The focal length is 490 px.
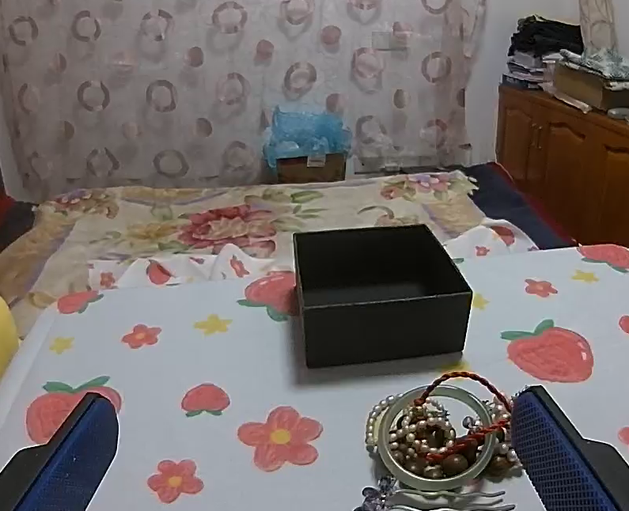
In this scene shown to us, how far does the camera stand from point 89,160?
2121 mm

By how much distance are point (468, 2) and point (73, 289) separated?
2090 mm

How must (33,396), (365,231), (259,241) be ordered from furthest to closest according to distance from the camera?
(259,241) → (365,231) → (33,396)

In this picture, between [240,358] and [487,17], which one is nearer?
[240,358]

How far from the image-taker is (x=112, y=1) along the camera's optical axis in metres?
1.812

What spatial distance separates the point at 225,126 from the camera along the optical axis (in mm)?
2170

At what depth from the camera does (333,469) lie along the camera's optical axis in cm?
28.4

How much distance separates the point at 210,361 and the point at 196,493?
0.129 m

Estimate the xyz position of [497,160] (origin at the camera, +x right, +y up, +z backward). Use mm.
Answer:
(968, 501, -2422)

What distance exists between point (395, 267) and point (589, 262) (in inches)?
9.43

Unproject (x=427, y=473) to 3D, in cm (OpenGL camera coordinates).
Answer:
(6.7, -13.0, -26.4)

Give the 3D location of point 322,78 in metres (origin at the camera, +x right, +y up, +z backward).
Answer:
(0.037, 0.819, -2.155)

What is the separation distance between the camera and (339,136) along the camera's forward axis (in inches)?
84.67

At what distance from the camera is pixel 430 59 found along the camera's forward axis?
6.979 feet

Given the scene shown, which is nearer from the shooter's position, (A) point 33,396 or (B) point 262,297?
(A) point 33,396

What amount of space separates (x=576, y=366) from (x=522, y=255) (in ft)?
0.630

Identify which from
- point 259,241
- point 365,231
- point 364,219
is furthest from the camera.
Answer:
point 364,219

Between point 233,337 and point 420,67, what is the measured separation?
206.1 cm

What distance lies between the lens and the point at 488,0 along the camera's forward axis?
6.749 ft

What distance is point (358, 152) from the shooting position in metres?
2.307

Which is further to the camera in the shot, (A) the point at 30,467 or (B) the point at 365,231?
(B) the point at 365,231

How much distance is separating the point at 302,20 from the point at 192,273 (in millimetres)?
1486

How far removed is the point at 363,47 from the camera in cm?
210.2
